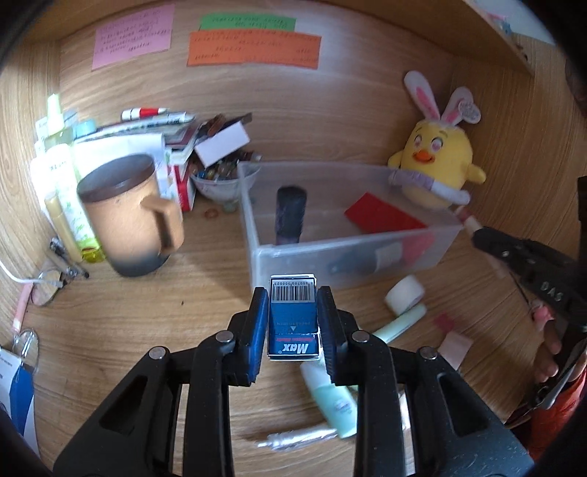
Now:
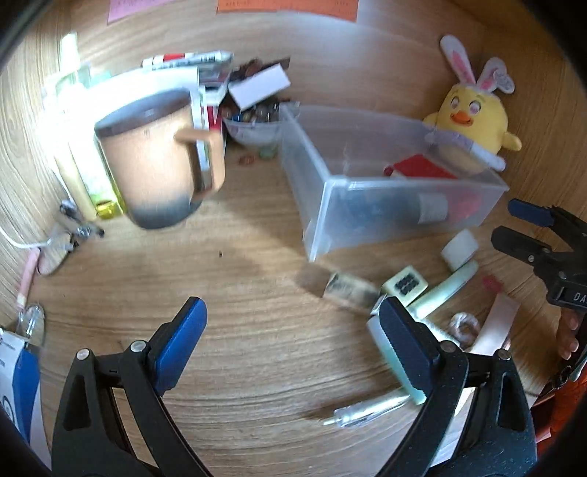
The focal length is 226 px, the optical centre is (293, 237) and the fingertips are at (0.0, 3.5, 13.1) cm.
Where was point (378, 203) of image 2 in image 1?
[309, 263]
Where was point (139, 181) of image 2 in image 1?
[115, 239]
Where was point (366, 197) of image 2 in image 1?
[294, 260]
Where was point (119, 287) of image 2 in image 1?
[101, 324]
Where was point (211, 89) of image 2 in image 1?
[177, 150]
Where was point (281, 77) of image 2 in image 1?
[241, 135]
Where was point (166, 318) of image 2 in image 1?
[138, 353]
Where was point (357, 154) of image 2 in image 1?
[317, 203]
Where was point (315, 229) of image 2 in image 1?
[253, 287]
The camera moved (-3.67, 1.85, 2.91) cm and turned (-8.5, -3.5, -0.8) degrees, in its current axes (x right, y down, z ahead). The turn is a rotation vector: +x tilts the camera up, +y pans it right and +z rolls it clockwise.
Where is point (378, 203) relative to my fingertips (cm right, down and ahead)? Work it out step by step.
In image 1: (309, 263)
Lens distortion: too large to triangulate
Depth by eye: about 15.1 cm
Right of the camera: about 6.0 cm
Down from the camera: about -2.4 cm
From the fingertips = (right, down, depth) - fingertips = (6.0, -2.4, 15.1) - (0.0, 3.5, 13.1) = (6.0, -5.9, 2.0) cm
Between the fingers? no
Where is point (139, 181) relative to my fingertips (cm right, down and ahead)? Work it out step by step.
In image 1: (115, 239)
Lens distortion: too large to triangulate
Depth by eye: about 14.4 cm
Right of the camera: about -12.2 cm
Down from the camera: about -4.4 cm
From the fingertips = (right, down, depth) - fingertips = (-12.2, -4.4, 14.4) - (0.0, 3.5, 13.1) = (-12.2, -7.9, 1.3) cm
Between the fingers? no
